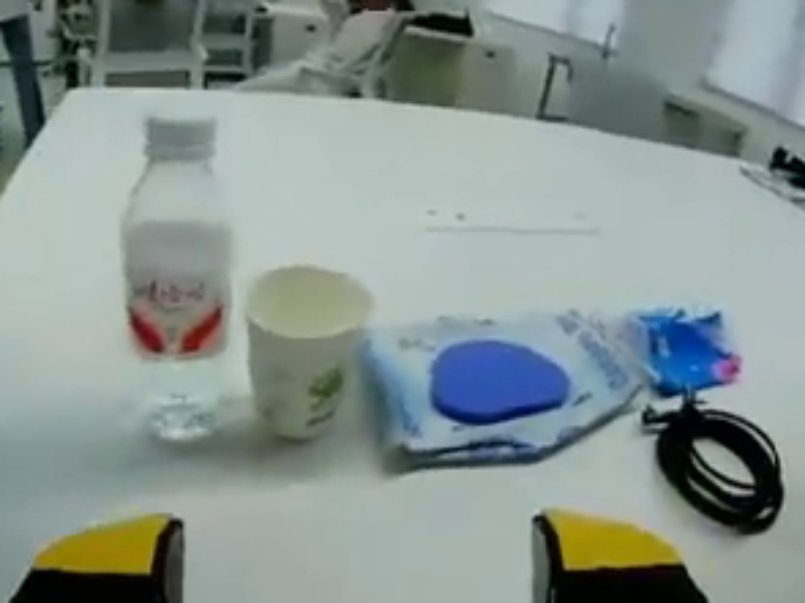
If a robot asked for the item further left, in the camera's view, chose wrongly, which did it take, the red label seen at (x=178, y=276) or the blue disc seen at (x=503, y=380)?
the blue disc
If a crop mistakenly cut the blue patterned packet seen at (x=686, y=350) out of the photo, which half was kept, right or left?
left
If this photo were printed on clear film and viewed from the front, would the blue patterned packet seen at (x=686, y=350) be on the left or right of the paper cup seen at (x=306, y=350)?
right
Suppose one were moved onto the camera's line of sight to the other, both keeping their distances. Which of the blue patterned packet seen at (x=686, y=350) or the red label seen at (x=178, y=276) would be blocked?
the blue patterned packet
If you extend the line from the blue disc seen at (x=503, y=380) through the paper cup seen at (x=306, y=350) beyond the paper cup seen at (x=306, y=350), does it keep heading right or left horizontally?
left
Would the red label seen at (x=178, y=276) be right of centre in a horizontally flipped copy of this image?
yes
